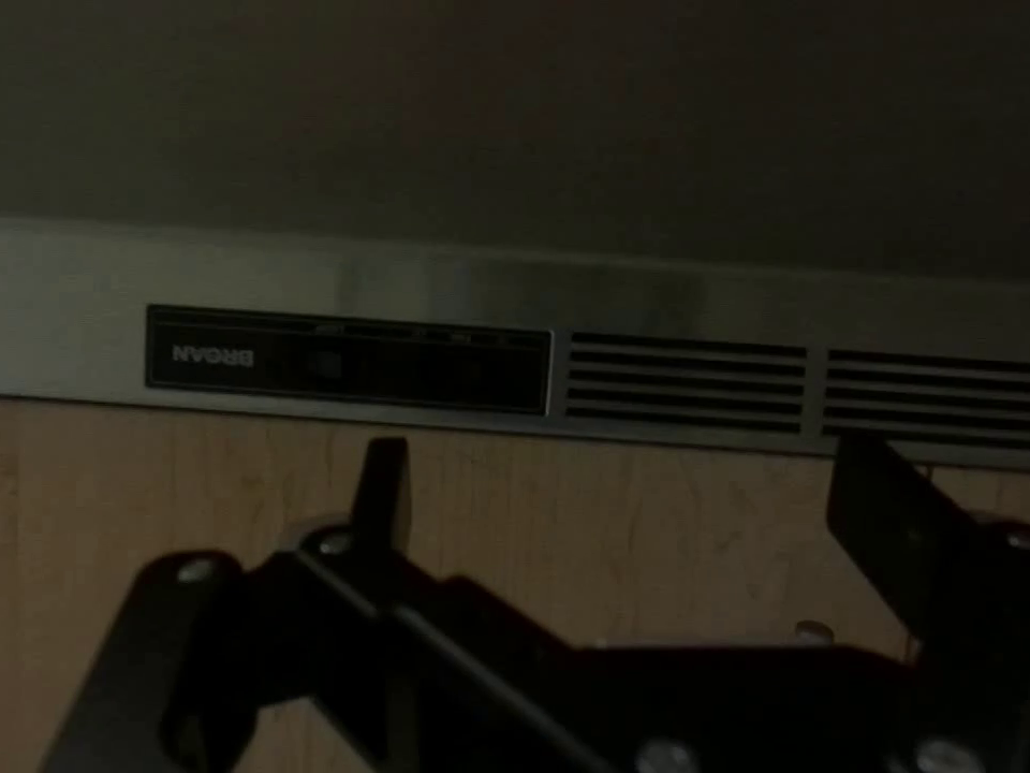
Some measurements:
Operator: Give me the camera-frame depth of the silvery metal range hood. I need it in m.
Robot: 0.280
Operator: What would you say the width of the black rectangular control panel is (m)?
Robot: 0.029
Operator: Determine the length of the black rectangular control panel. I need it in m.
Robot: 0.143
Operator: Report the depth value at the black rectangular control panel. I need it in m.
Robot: 0.278
